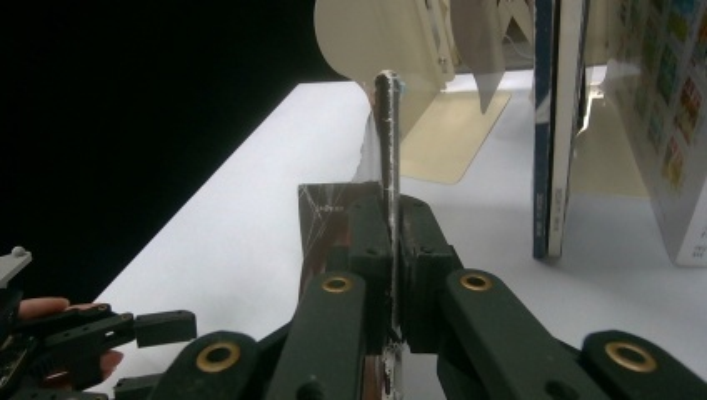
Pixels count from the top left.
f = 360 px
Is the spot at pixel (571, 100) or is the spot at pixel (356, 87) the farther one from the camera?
the spot at pixel (356, 87)

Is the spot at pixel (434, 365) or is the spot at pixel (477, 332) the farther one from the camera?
the spot at pixel (434, 365)

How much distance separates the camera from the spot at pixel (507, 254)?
about 10.1 inches

